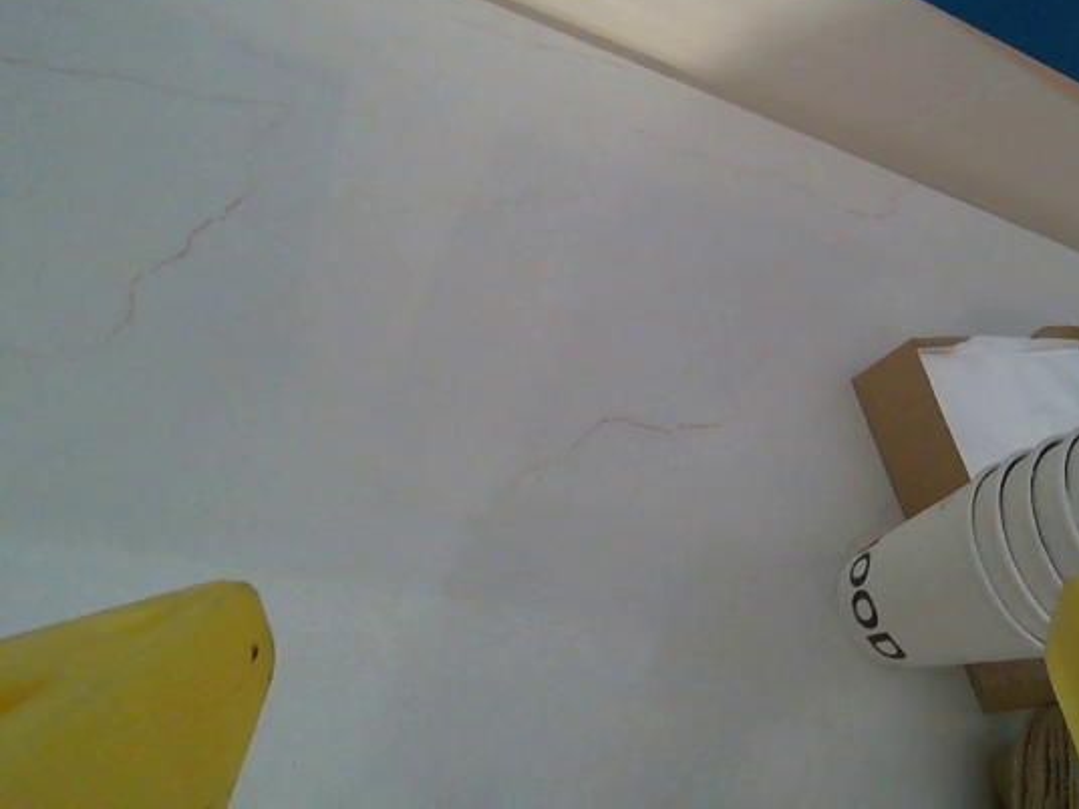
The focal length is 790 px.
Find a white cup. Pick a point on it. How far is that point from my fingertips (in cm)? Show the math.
Where the fingertips would meet: pixel (658, 619), depth: about 9.4 cm
White cup: pixel (918, 602), depth: about 36.7 cm
Ahead = object depth - fingertip depth = 36.7 - 9.4 = 27.3 cm
Right of the fingertips: about 12.6 cm
Down from the fingertips: about 9.5 cm
Straight-line distance = sqrt(ahead^2 + right^2 + down^2) = sqrt(27.3^2 + 12.6^2 + 9.5^2) = 31.5 cm
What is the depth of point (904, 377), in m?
0.472
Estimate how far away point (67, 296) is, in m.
0.324
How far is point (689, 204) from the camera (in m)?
0.525
